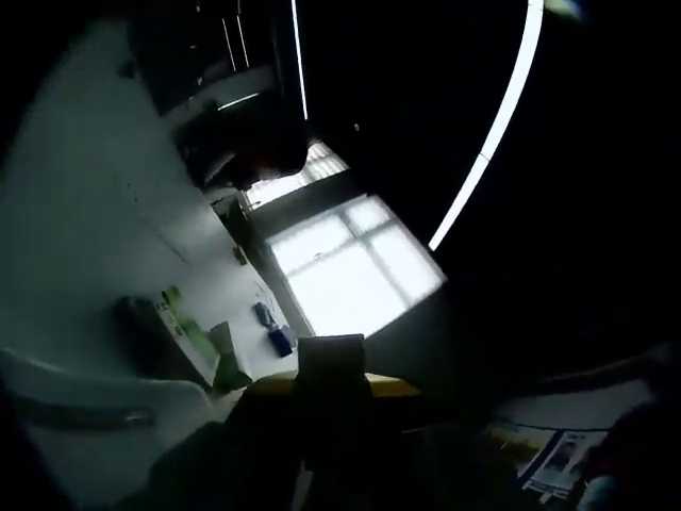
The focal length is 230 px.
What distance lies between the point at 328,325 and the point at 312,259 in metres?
0.840

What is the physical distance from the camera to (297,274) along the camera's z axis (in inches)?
104.68

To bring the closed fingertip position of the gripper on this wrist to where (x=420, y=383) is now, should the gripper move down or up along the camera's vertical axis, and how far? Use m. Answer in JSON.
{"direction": "down", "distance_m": 1.109}

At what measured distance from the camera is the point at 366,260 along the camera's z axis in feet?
8.890

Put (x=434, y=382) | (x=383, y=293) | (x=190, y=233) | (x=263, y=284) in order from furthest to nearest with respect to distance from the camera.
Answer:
1. (x=383, y=293)
2. (x=434, y=382)
3. (x=263, y=284)
4. (x=190, y=233)

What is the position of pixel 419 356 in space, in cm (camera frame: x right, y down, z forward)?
(85.5, 89.2, 214.9)

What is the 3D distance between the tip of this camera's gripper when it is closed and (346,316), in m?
2.323

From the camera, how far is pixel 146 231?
0.315m

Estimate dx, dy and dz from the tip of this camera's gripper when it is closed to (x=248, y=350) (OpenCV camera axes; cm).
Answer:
(-27.2, 19.2, 49.7)

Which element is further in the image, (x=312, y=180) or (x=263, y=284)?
(x=312, y=180)

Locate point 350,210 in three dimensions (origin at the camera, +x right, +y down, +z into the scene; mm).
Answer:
(169, -845, 3060)

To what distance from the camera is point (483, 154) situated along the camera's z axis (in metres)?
1.320

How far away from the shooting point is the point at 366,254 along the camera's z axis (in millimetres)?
2738

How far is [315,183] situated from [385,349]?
8.438 feet

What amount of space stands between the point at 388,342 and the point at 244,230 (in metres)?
2.140

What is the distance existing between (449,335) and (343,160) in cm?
316.8

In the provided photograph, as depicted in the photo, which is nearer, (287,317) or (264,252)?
(287,317)

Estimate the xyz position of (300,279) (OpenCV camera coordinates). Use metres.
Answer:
(-0.444, 0.098, 2.629)

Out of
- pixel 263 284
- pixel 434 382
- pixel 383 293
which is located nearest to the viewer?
pixel 263 284

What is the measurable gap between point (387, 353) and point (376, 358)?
13.0 centimetres

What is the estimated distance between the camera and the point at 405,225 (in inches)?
115.03

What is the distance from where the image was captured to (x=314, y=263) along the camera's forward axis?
2.711 meters

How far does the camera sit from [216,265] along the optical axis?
712mm

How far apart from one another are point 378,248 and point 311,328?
1260mm

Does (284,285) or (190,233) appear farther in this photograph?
(284,285)

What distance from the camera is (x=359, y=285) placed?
2.562 m

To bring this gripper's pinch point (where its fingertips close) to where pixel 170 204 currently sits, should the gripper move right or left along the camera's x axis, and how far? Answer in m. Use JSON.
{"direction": "left", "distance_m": 0.461}
